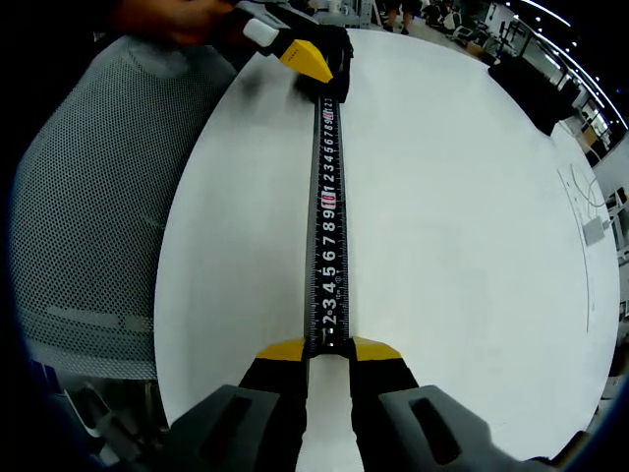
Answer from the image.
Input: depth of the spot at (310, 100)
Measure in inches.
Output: 7.8
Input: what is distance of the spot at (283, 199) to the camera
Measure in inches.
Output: 6.2
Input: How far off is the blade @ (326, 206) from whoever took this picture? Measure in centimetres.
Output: 13.7
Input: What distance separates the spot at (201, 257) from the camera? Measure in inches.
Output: 5.7
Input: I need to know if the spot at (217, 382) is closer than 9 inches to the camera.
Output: yep
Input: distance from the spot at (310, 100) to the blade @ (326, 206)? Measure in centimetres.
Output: 15.0
